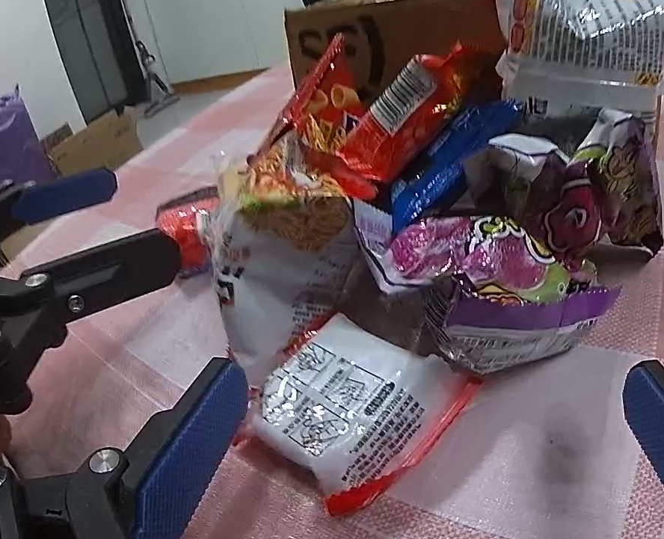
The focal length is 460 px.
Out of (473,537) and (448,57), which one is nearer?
(473,537)

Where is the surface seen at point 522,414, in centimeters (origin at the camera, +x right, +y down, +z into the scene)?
(6.7, 5.5, 15.3)

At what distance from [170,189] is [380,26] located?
0.231 metres

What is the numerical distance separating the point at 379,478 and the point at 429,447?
0.068ft

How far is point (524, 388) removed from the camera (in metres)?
0.160

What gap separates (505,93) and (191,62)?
316.7cm

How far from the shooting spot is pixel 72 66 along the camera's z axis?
2.505 metres

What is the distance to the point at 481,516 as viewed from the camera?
12.9 centimetres

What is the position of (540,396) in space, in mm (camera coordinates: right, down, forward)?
(76, 49, 155)

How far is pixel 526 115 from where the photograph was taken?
0.579 ft

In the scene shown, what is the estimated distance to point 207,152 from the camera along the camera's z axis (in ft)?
1.393

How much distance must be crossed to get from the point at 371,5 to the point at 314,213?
14.7 cm

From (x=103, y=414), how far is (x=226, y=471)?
0.286 ft

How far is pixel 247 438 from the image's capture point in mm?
177

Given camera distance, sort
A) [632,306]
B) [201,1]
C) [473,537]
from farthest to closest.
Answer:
[201,1]
[632,306]
[473,537]

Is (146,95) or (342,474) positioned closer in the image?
(342,474)

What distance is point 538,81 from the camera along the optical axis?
161 millimetres

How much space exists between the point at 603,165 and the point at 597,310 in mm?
58

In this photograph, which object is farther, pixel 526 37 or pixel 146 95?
pixel 146 95

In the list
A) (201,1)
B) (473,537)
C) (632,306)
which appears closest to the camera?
(473,537)

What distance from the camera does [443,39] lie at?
22.7 cm

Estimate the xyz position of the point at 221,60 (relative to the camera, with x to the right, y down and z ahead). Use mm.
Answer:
(-772, -1319, 2718)

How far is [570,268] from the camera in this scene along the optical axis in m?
0.159
